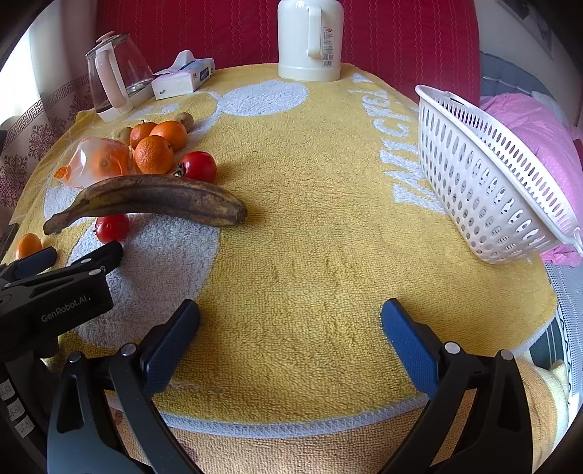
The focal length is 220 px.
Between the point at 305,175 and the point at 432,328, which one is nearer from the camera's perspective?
the point at 432,328

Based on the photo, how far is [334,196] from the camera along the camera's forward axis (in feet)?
0.510

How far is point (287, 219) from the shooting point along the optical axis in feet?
0.472

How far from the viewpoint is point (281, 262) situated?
0.126 m

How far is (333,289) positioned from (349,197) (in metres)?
0.072

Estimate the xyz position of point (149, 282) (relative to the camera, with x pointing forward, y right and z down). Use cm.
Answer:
(11.7, -8.6, 2.6)

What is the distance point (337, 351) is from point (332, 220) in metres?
0.081

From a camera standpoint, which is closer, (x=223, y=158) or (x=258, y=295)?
(x=258, y=295)

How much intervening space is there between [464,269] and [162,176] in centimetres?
21.5

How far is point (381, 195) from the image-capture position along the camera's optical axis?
156mm

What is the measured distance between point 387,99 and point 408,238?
0.281 m

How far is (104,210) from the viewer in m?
0.106

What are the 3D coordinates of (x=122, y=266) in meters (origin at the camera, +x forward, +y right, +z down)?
(0.123, -0.115, 0.019)

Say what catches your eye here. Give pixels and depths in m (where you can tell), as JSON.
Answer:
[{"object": "banana", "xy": [153, 199], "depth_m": 0.124}, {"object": "slotted basket", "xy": [488, 182]}, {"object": "lone orange", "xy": [28, 245]}, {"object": "oranges", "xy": [155, 153], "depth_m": 0.155}]

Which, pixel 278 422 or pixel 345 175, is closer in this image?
pixel 278 422

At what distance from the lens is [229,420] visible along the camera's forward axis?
0.238 ft

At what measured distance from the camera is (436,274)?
0.116 metres

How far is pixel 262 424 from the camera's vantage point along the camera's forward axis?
0.072 metres
